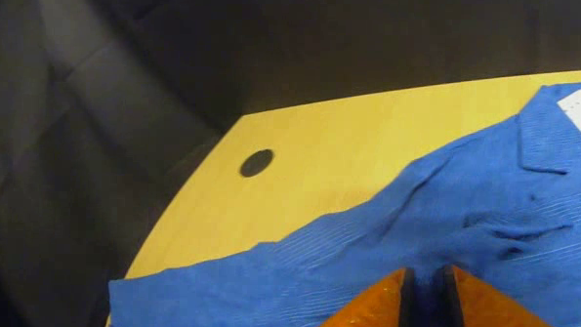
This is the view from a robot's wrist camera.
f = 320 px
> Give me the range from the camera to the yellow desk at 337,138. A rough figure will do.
Maybe 378 mm.
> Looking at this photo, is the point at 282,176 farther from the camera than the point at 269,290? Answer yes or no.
Yes
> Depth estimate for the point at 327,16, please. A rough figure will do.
It's 353 mm away.
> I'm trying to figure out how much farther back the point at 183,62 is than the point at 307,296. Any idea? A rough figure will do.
Close to 278 mm.
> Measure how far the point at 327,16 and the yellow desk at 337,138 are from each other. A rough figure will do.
Straight line: 176 mm.
